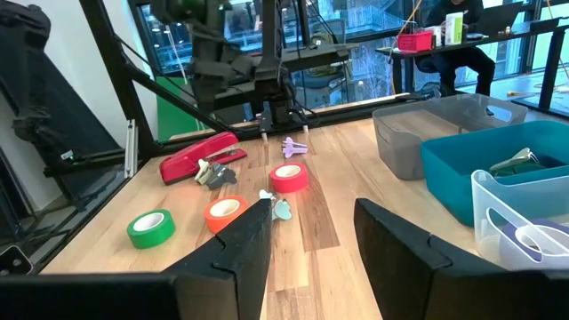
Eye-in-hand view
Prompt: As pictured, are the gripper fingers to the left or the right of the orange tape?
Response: Right.

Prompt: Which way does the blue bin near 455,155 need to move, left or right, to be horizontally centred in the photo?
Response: Left.

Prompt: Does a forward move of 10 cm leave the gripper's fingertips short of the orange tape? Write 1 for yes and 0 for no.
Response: 1

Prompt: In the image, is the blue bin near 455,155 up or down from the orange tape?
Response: Up.

